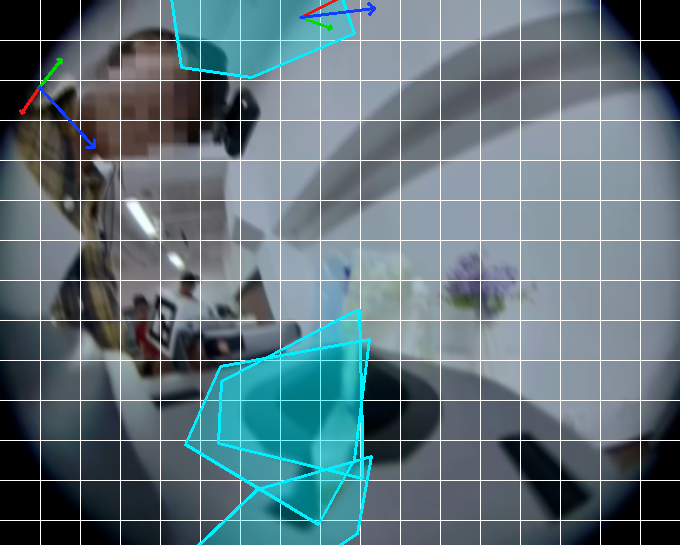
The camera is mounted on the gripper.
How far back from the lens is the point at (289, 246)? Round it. Approximately 94 cm.
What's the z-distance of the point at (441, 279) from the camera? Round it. About 44 cm.
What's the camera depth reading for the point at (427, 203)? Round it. That's 42 cm.
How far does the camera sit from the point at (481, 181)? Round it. Somewhere near 30 cm.
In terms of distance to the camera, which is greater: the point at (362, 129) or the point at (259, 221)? The point at (259, 221) is deeper.
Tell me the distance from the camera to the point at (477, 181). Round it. Somewhere near 31 cm.
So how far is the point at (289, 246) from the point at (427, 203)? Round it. roughly 77 cm
